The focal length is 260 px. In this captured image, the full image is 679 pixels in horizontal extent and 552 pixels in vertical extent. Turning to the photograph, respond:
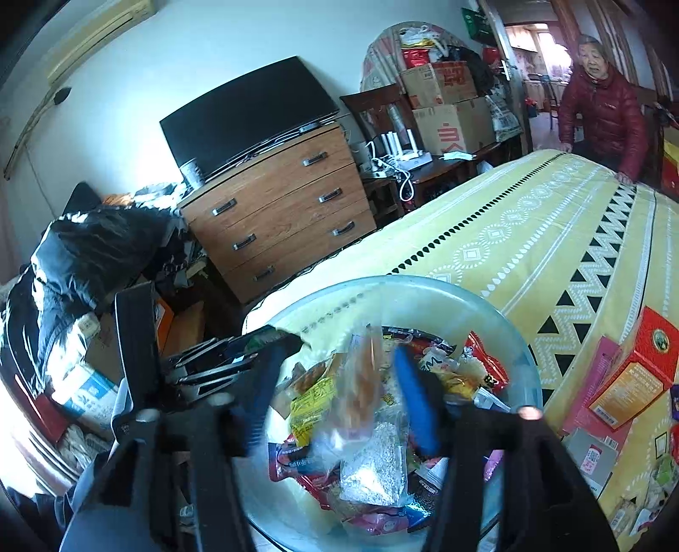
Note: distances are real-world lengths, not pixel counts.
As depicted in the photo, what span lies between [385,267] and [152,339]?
0.477 m

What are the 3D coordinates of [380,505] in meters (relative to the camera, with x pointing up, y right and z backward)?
(-0.183, 0.034, -0.155)

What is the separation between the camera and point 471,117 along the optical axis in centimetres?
113.7

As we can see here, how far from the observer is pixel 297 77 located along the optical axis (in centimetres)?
103.6

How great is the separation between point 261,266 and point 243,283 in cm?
11.1

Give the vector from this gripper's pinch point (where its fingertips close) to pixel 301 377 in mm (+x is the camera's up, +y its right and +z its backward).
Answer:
(-88, -51, -198)

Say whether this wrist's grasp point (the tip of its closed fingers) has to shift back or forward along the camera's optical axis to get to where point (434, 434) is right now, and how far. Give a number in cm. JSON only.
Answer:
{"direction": "back", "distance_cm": 6.4}

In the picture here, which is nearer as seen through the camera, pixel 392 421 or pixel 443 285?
pixel 392 421

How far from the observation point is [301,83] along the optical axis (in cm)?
104.2

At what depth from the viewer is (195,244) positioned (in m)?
1.015

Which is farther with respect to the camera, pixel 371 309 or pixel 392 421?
pixel 371 309

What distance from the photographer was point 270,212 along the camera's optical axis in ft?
3.410

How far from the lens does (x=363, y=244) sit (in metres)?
0.642

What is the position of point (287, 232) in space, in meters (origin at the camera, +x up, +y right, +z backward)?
(0.222, -0.227, -1.107)

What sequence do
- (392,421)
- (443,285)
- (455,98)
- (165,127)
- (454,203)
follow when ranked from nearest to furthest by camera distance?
1. (392,421)
2. (443,285)
3. (454,203)
4. (165,127)
5. (455,98)

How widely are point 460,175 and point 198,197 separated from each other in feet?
4.400

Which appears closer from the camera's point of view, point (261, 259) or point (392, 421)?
point (392, 421)

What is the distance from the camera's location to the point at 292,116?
1046mm

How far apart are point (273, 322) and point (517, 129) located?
202.1 cm

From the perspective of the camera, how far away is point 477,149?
4.021 feet

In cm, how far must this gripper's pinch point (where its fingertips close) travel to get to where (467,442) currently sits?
8.1

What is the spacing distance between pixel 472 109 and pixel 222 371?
1673 millimetres

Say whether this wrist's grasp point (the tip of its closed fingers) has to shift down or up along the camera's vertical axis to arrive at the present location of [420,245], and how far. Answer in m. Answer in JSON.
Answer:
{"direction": "up", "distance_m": 0.123}

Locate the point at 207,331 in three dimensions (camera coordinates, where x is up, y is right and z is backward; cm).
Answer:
(-20.3, -55.8, -99.3)

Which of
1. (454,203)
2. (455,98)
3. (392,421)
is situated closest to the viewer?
(392,421)

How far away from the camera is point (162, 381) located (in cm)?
13.7

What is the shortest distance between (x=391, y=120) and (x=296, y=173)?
820 mm
